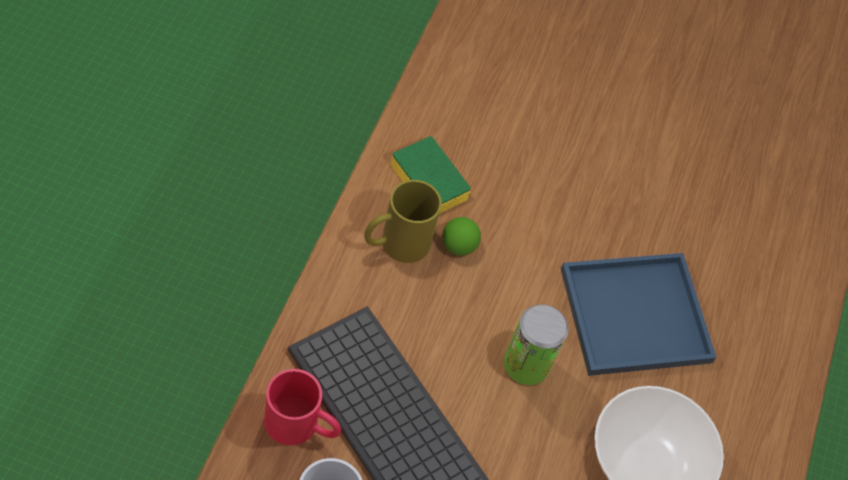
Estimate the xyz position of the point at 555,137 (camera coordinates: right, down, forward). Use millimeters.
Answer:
(207, -162, 2062)

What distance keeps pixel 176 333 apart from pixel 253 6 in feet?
3.112

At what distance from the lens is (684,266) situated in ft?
6.375

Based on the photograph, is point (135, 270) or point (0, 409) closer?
point (0, 409)

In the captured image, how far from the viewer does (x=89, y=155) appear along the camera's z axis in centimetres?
300.8

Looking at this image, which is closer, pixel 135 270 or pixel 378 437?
pixel 378 437

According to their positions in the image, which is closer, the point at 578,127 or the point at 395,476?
the point at 395,476

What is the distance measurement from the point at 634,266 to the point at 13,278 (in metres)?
1.479

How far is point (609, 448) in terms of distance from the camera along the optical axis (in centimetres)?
177.5

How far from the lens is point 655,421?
1805mm

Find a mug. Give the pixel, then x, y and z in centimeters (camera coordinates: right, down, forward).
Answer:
(296,402), at (-17.1, 21.8, 175.7)

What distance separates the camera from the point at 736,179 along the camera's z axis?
2.068 meters

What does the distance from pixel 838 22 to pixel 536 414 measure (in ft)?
3.184

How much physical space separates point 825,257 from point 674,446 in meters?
0.432

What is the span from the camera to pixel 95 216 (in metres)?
2.925

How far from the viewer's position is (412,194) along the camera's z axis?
73.78 inches

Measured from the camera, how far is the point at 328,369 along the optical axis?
177.5 centimetres

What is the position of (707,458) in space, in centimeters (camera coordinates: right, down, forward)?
(38.3, 29.5, 176.5)
